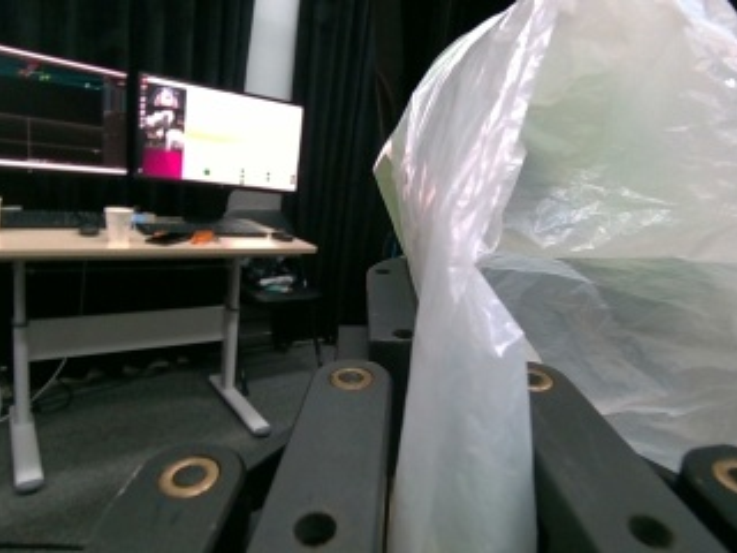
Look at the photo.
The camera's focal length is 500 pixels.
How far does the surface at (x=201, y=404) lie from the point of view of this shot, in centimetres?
206.8

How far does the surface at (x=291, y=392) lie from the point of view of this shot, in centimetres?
227.5

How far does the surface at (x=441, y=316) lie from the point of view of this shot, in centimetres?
7.3

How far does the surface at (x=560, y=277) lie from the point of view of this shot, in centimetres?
16.7

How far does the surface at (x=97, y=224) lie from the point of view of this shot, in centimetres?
155.0

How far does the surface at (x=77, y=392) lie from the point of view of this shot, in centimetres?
200.2

